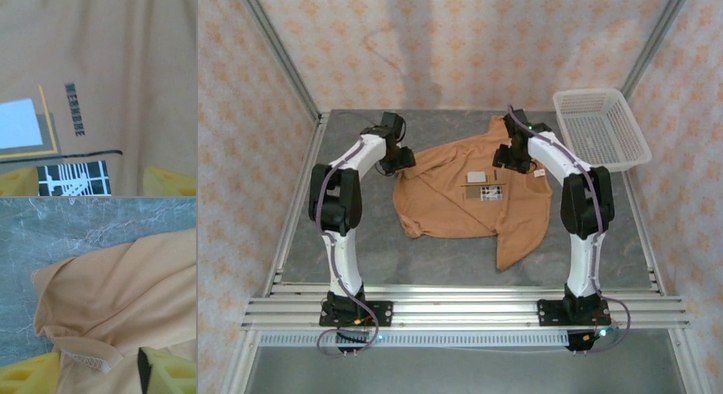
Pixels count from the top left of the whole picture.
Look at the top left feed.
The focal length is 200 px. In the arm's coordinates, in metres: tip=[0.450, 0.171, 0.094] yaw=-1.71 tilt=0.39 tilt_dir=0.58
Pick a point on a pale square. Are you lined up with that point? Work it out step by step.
Pale square: at (9, 124)
Where the gripper would land: (112, 130)
Error right in the image ≈ -0.094 m
Error up in the image ≈ 0.000 m
Image right, in the arm's axes = (cos(yaw), sin(yaw)) = (cos(-1.71), sin(-1.71)) = (-0.139, -0.990)
Image up, in the arm's axes = (-sin(yaw), cos(yaw)) = (0.990, -0.139)
Move = error right × image right + error up × image up = -0.094 × (-0.139, -0.990) + 0.000 × (0.990, -0.139) = (0.013, 0.093) m
Goal = tip + move = (0.450, 0.171) + (0.013, 0.093) = (0.463, 0.264) m
Length of the move = √(0.013² + 0.093²) = 0.094 m
Lined up (within 0.02 m)? 0.094 ≥ 0.02, so no
